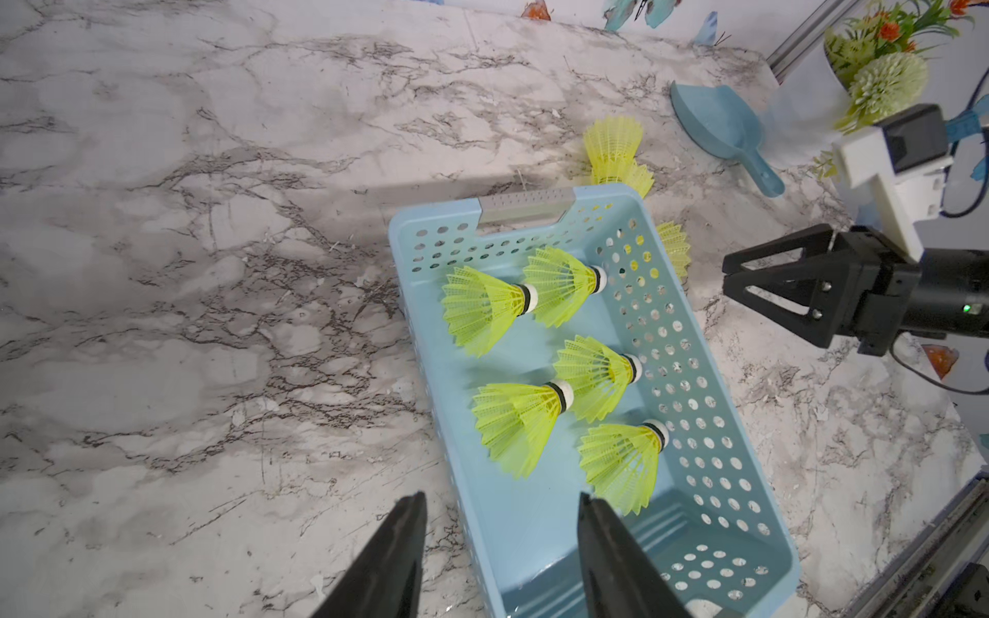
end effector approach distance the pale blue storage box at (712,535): 112 millimeters
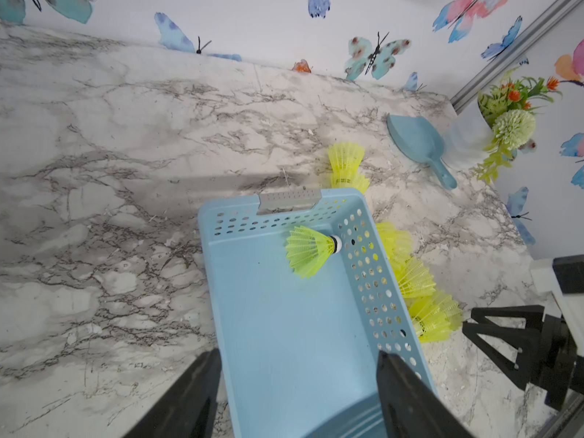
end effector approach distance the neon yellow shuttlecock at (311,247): 208 millimeters
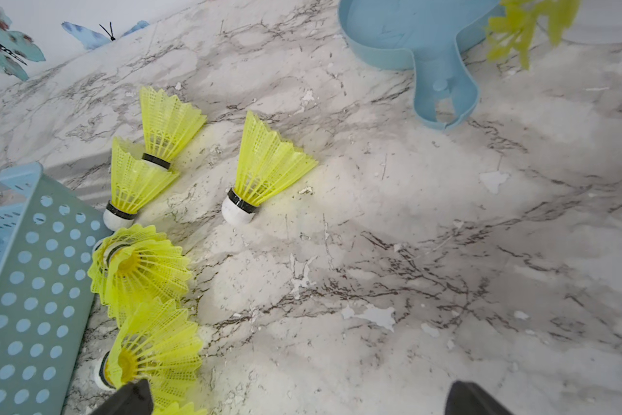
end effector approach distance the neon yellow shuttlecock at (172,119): 250 millimeters
